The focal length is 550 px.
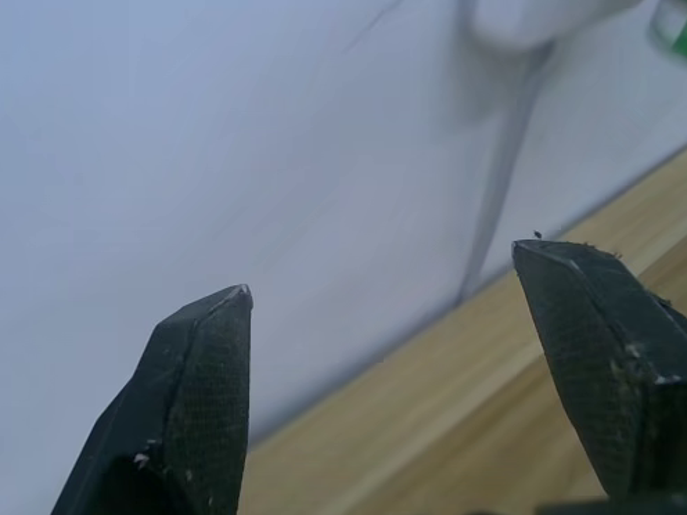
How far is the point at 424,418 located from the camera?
336mm

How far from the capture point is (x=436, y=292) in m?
0.417

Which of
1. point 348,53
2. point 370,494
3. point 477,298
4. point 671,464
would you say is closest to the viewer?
point 671,464

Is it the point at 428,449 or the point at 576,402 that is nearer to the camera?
the point at 576,402

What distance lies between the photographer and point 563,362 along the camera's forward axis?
83mm

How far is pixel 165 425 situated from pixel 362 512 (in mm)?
261

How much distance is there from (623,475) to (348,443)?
0.881 feet

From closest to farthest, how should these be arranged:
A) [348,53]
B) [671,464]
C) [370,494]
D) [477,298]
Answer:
[671,464], [348,53], [370,494], [477,298]

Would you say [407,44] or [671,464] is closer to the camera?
[671,464]

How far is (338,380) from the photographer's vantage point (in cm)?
37.3

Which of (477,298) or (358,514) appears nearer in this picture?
(358,514)

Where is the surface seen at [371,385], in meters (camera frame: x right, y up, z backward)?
(0.018, -0.082, -0.349)

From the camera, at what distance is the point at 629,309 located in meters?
0.070

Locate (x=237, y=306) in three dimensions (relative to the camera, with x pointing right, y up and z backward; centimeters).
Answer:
(-1.9, -0.9, -9.9)

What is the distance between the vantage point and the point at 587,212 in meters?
0.482

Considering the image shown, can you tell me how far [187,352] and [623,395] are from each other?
0.186 ft

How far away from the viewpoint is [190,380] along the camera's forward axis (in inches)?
2.83

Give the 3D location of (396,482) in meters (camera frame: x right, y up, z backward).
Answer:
(0.030, -0.128, -0.308)

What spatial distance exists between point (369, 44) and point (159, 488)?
20.5 centimetres

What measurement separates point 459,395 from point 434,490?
6.6 cm

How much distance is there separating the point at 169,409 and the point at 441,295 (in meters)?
0.362

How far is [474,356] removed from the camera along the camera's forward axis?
36.9 centimetres

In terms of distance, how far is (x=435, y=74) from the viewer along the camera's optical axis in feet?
0.859
